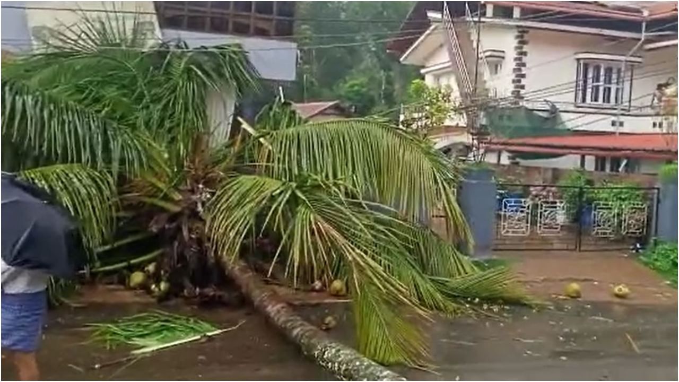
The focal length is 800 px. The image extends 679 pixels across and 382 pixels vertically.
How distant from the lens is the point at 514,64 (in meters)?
5.75

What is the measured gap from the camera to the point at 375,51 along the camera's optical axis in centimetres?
570

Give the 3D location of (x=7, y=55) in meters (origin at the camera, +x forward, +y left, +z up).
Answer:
(4.76, 1.97, 0.80)

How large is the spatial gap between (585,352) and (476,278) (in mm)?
675

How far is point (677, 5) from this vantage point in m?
5.75

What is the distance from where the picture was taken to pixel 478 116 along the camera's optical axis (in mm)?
5703

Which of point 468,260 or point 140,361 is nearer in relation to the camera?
point 140,361

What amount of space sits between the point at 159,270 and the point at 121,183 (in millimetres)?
625

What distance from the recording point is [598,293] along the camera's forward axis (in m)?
5.68

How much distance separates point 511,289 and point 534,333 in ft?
1.25

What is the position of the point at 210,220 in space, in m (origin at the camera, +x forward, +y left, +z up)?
(4.37, 0.70, -0.16)

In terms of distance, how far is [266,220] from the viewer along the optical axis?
3873mm

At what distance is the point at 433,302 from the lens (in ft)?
13.5

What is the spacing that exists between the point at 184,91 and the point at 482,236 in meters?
2.48

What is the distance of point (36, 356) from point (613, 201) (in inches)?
183

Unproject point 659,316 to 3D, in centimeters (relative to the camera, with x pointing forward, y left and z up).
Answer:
(515, -205, -80)

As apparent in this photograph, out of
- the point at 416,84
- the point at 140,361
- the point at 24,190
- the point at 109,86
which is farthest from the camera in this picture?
the point at 416,84

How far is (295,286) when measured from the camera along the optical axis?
464cm

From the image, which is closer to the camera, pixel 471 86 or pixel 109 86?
pixel 109 86

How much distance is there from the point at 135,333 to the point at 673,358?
2.74 meters

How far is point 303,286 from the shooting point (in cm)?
477

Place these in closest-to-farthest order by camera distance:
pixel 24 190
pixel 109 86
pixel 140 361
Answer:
1. pixel 24 190
2. pixel 140 361
3. pixel 109 86

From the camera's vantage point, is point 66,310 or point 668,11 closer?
point 66,310
